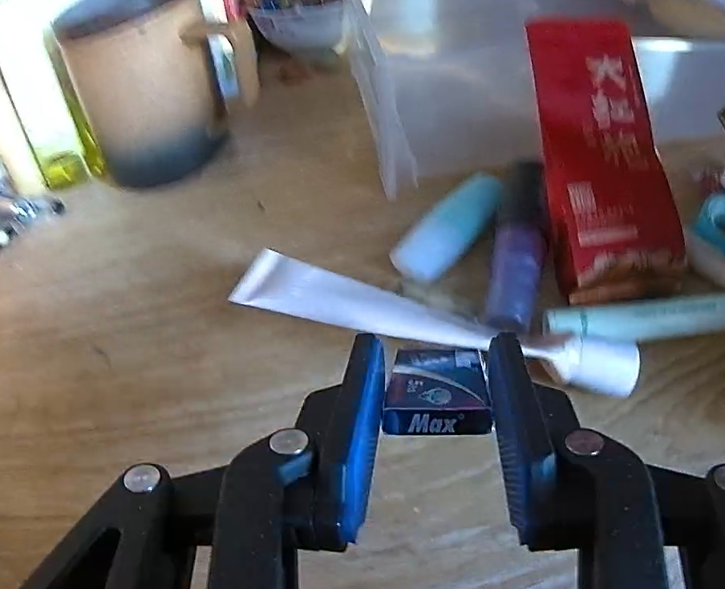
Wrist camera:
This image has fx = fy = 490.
From where the camera stands, is the point at [96, 452] or the point at [372, 580] closer? -> The point at [372, 580]
For this image, determine the depth of the point at [246, 384]. -> 0.196 metres
does the camera sit more than 0.1 metres from the point at [109, 144] -> Yes
Looking at this photo, is the point at [412, 207] or the point at [326, 140] farther from where the picture was taken? -> The point at [326, 140]
